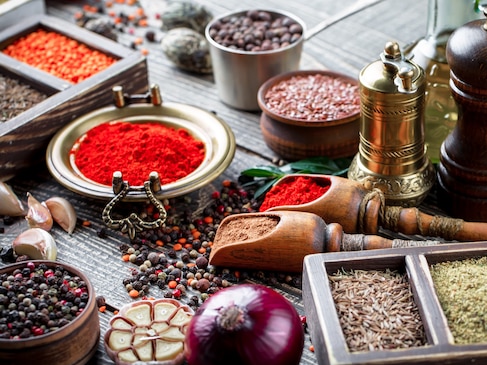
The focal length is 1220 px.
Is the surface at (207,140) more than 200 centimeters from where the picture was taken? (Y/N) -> N
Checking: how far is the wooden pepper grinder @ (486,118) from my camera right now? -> The camera is separated from the wooden pepper grinder @ (486,118) by 77 centimeters.
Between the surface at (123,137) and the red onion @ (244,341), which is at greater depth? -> Of the surface at (123,137) and the red onion @ (244,341), the more remote from the camera is the surface at (123,137).
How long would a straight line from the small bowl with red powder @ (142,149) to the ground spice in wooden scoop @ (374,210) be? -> The real-world distance between the small bowl with red powder @ (142,149) and the ground spice in wooden scoop @ (374,210) is approximately 17 centimeters.
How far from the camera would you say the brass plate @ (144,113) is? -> The depth of the brass plate @ (144,113) is 90 centimeters.
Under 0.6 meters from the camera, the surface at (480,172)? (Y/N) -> N
